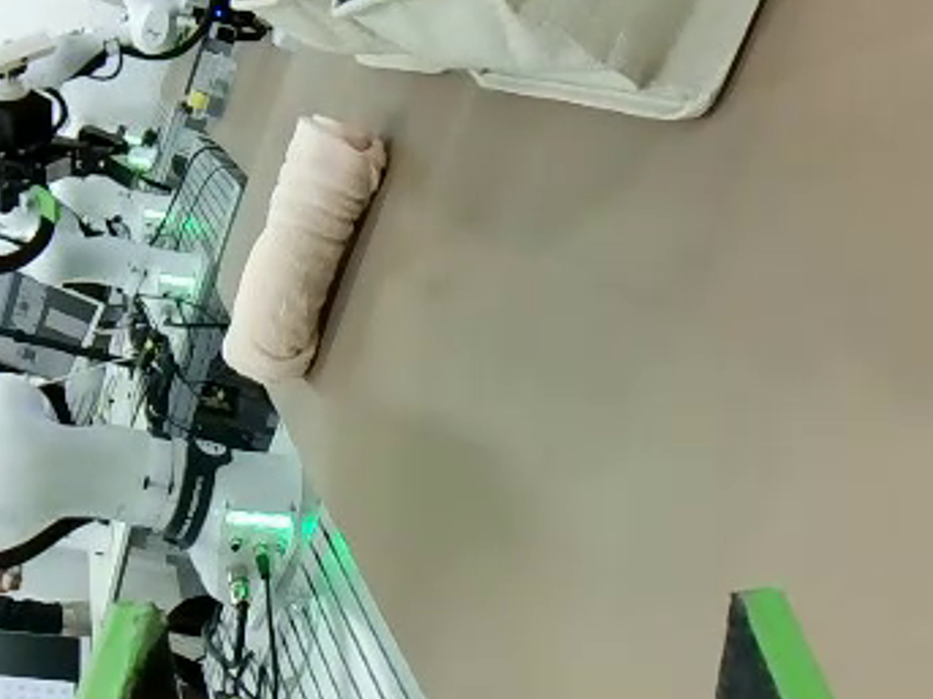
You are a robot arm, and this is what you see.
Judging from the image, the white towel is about 8.4 inches long.
